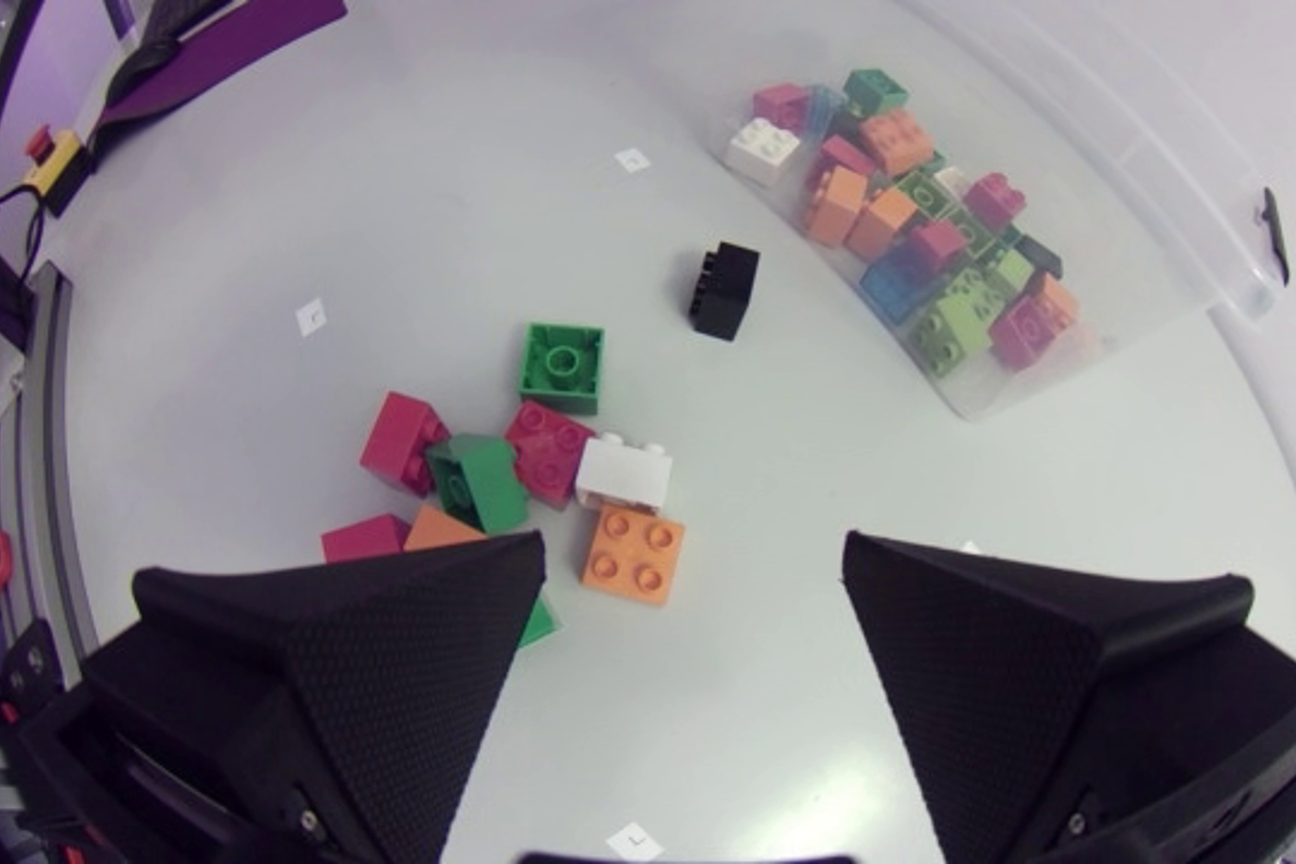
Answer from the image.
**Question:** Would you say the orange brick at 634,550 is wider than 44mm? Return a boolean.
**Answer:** False

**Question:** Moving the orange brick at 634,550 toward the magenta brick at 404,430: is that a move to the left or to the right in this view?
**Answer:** Left

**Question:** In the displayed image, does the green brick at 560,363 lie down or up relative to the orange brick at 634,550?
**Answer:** Up

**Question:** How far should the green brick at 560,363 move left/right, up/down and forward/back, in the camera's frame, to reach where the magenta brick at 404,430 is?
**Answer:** 51mm to the left, 27mm down, 41mm back

